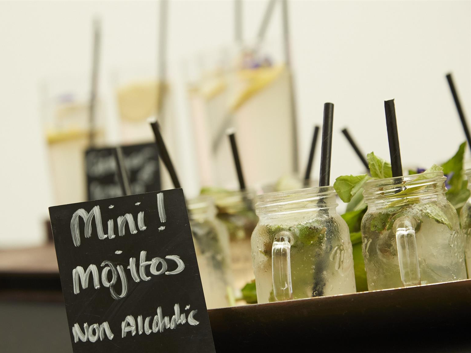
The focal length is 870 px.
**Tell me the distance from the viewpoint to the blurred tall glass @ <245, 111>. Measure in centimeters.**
81.8

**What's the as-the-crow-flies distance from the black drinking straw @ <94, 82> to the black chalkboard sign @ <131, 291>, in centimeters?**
39.2

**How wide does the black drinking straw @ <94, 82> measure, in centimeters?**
0.6

